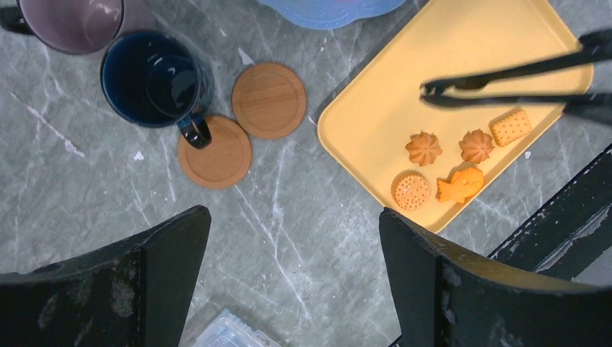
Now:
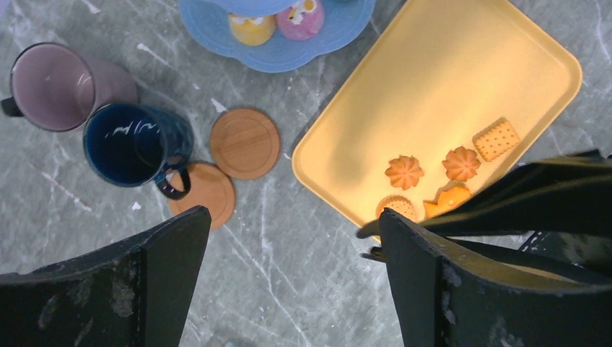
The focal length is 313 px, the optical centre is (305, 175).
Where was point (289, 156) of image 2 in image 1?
[313, 120]
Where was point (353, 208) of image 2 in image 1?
[371, 179]
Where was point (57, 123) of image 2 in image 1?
[63, 45]
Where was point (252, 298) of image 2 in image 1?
[256, 265]
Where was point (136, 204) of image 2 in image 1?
[138, 154]
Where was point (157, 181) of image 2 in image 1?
[181, 126]
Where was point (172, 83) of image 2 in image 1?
[197, 25]
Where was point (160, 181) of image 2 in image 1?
[184, 126]
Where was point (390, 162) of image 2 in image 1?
[412, 137]
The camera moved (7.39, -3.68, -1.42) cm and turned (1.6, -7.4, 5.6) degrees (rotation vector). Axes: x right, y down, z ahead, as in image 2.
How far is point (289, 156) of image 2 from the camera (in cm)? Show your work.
Match in image 1: (313, 120)
Lens distortion: small
Corrected for the turn = (313, 120) rotated by (-1.6, 7.4, -5.6) degrees = (349, 126)
Shift in x = 349 - 289 = 60 px
Pixels from centre = 349 - 305 = 44 px
Depth = (focal length * move right - pixels from centre * move ahead) / shift = (313 * 7.39 - 44 * (-1.42)) / 60 = (2313.07 - (-62.48)) / 60 = 2375.55 / 60 = 39.6 cm
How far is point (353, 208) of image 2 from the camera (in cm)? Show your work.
Match in image 1: (371, 179)
Lens distortion: small
Corrected for the turn = (371, 179) rotated by (-1.6, 7.4, -5.6) degrees = (415, 179)
Shift in x = 415 - 353 = 62 px
Pixels from centre = 415 - 305 = 110 px
Depth = (focal length * move right - pixels from centre * move ahead) / shift = (313 * 7.39 - 110 * (-1.42)) / 62 = (2313.07 - (-156.2)) / 62 = 2469.27 / 62 = 39.8 cm
